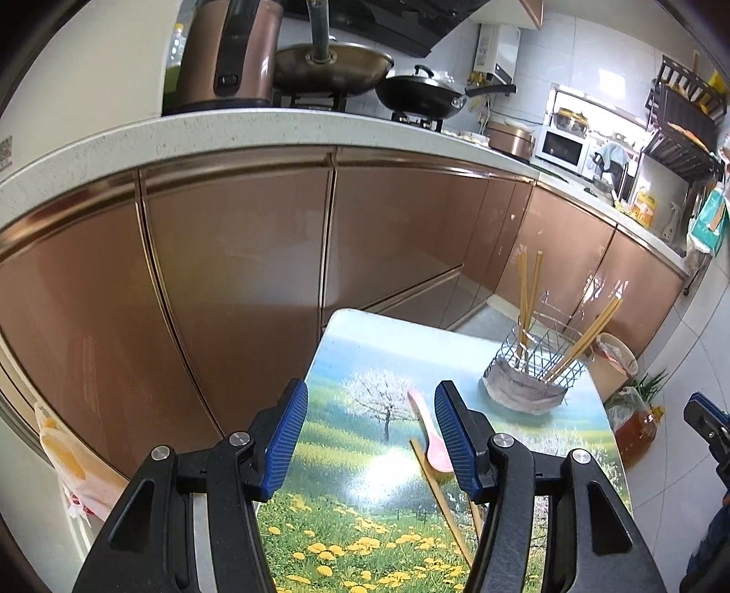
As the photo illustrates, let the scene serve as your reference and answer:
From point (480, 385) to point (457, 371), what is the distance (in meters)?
0.05

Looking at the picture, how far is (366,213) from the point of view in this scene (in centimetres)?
45.9

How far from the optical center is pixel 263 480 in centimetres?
6.2

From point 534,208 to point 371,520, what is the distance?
1381 millimetres

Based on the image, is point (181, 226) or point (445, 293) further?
point (445, 293)

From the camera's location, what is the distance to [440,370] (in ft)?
1.49

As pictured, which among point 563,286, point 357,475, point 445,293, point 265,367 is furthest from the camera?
point 563,286

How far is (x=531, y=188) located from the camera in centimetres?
107.1

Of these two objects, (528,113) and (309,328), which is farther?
(528,113)

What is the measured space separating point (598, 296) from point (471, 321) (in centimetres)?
68.2

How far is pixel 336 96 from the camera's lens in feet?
1.62

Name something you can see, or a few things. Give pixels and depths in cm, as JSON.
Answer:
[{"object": "loose wooden chopstick", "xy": [440, 496], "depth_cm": 27.9}, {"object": "pink plastic spoon", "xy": [433, 436], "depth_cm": 34.1}, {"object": "bench", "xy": [347, 347], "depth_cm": 46.2}]

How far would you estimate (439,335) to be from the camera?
52.5 cm

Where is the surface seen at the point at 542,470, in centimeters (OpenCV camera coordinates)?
(5.0, 4.6, 6.0)

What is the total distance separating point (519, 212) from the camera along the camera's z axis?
1097mm

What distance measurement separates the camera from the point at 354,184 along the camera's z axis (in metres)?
0.41

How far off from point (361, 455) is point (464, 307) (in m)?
0.97

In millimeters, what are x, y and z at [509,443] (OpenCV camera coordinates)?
(42, 40, 71)
